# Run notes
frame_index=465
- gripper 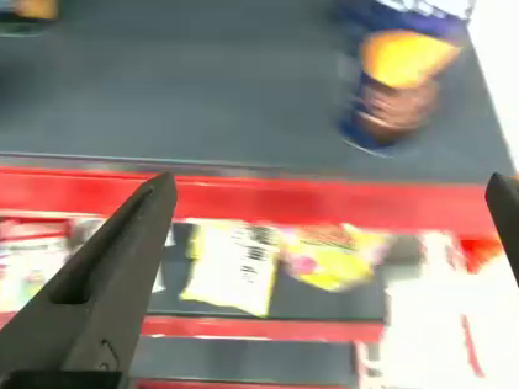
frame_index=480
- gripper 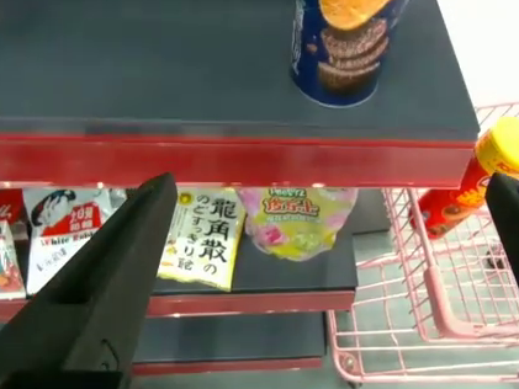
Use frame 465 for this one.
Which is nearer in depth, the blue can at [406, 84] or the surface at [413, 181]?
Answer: blue can at [406, 84]
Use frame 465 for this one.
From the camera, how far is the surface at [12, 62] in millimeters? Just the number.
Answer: 361
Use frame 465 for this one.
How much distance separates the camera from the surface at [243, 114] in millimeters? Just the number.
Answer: 316
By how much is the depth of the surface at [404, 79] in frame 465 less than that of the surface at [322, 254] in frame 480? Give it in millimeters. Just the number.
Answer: 447
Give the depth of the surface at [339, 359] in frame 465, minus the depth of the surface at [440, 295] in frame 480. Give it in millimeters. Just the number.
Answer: 555
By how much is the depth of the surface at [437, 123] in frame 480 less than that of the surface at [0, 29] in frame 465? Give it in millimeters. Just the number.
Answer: 104
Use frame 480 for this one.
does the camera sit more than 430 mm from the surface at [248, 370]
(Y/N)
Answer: Y
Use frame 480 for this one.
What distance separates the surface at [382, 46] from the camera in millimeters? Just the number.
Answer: 245
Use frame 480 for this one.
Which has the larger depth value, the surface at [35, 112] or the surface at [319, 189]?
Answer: surface at [319, 189]
